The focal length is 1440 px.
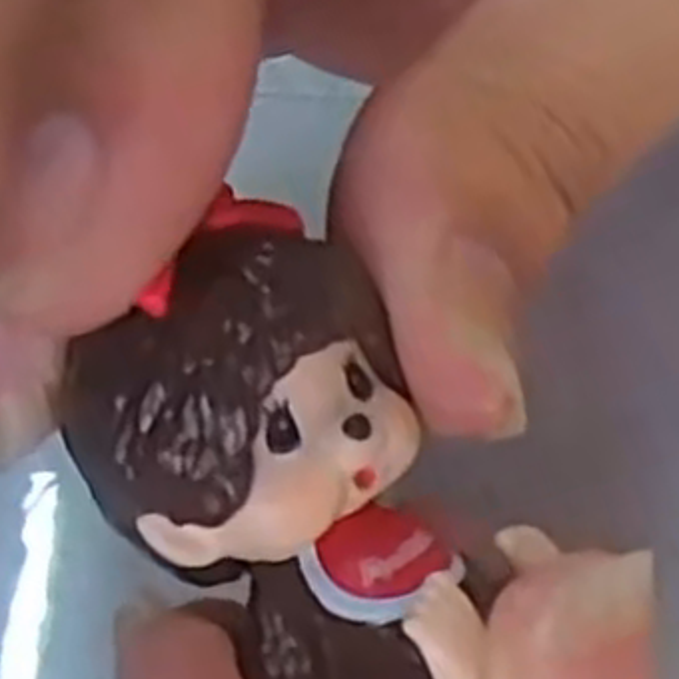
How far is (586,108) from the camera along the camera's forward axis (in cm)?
11.2

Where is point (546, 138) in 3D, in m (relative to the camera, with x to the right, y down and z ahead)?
(0.016, -0.015, 0.111)

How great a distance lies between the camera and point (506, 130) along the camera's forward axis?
0.359 ft

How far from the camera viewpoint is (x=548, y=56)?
112 millimetres

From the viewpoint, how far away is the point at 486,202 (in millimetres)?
108

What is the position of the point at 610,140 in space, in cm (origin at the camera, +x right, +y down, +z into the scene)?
(2.1, -1.5, 11.3)

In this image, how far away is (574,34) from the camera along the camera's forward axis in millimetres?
113

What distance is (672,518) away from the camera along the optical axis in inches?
6.47

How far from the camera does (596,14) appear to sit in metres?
0.113

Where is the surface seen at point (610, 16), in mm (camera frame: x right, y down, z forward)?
(21, -25, 113)

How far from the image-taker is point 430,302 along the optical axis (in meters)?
0.101

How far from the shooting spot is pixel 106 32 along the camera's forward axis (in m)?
0.090
